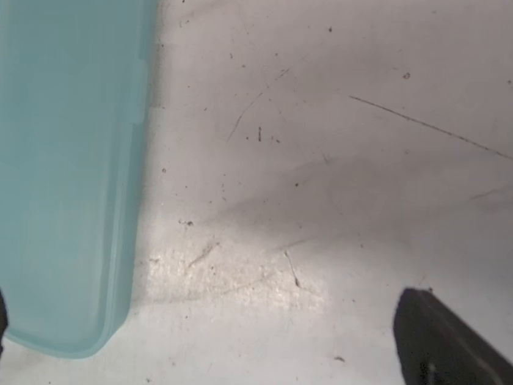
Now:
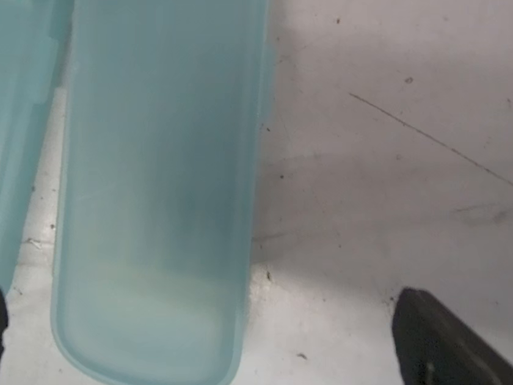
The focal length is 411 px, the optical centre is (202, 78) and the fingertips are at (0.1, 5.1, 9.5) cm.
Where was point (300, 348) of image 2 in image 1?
[337, 351]
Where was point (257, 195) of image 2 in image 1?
[273, 204]
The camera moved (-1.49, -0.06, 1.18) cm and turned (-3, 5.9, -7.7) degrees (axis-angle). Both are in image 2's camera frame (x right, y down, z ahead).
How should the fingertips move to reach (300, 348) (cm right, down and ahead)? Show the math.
Same point in image 1: (337, 351)
Lens distortion: small
Corrected for the turn = (337, 351) rotated by (3, -5.9, 7.7) degrees = (254, 327)
Disparity in x = 254 - 300 = -46 px
Pixels from centre = 254 - 202 = 52 px
Depth = (focal length * move right - pixels from centre * move ahead) / disparity = (411 * (-1.49) - 52 * 1.18) / (-46) = (-612.39 - 61.36) / (-46) = -673.75 / (-46) = 14.6 cm
Right of the camera: about 3.5 cm
Down from the camera: about 8.9 cm
From the fingertips = (right, down, depth) - fingertips = (3.5, 8.9, 14.6) - (0.1, 5.1, 9.5) = (3.4, 3.8, 5.1) cm
Between the fingers? no
